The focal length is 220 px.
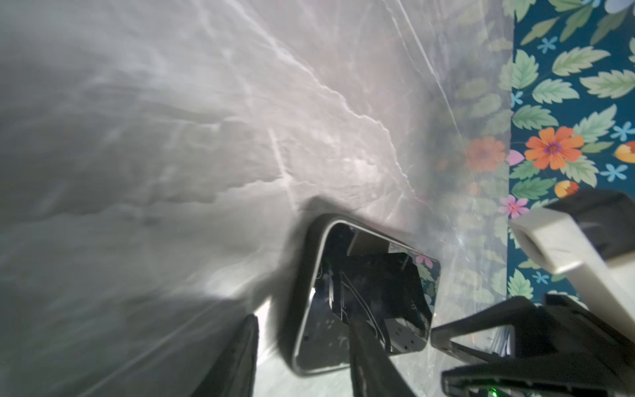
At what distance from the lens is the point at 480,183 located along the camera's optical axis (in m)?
0.353

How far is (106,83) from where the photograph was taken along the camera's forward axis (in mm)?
64

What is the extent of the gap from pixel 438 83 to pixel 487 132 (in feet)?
0.734

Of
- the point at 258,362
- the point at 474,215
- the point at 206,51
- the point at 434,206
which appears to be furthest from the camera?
the point at 474,215

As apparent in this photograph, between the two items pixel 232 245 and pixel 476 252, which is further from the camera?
pixel 476 252

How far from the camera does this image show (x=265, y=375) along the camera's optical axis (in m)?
0.105

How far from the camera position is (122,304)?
0.069 m

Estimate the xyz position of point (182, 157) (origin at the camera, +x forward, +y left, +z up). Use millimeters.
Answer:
(78, 43, 14)

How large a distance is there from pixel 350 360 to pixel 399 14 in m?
0.215

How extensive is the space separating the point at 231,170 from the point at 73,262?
0.052 meters

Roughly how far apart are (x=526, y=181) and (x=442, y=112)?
51.1cm

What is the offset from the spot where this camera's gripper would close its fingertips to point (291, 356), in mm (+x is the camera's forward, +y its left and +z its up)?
(10, 5, -18)

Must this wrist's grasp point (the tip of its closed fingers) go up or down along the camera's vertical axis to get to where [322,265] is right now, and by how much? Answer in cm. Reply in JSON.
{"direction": "up", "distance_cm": 2.1}

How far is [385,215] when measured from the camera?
0.169 m

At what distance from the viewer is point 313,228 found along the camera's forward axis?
11.7 cm

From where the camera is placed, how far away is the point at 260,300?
3.98 inches

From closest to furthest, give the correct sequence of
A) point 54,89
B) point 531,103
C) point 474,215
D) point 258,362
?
point 54,89, point 258,362, point 474,215, point 531,103

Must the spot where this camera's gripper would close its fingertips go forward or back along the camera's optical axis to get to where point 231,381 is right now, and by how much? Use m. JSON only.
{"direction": "back", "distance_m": 0.034}

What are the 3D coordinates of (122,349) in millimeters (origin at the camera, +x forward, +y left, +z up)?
(70, 57, -44)

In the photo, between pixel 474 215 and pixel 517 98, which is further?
pixel 517 98

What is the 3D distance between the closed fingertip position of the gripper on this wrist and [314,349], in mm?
23

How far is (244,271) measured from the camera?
0.095 meters

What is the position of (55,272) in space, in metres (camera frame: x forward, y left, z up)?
(0.059, 0.067, -0.018)

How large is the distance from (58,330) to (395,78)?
0.213m

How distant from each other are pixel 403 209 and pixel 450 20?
0.682ft

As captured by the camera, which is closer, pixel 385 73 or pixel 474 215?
pixel 385 73

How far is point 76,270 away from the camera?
2.45 inches
